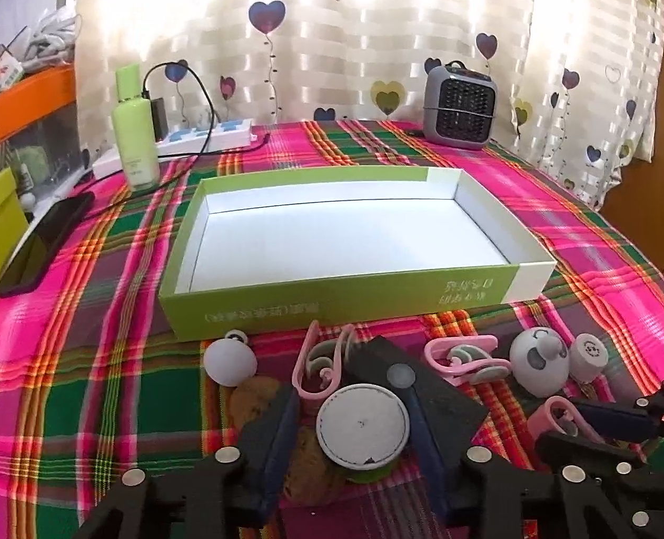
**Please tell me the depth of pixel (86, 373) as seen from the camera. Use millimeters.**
146 millimeters

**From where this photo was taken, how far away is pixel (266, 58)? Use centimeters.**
47.5 centimeters

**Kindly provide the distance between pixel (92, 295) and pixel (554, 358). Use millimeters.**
308 millimeters

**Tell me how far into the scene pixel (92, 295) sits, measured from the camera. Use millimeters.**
197 millimeters

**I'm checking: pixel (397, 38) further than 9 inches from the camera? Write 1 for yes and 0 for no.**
1

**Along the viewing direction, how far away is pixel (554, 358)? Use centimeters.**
14.0 centimeters

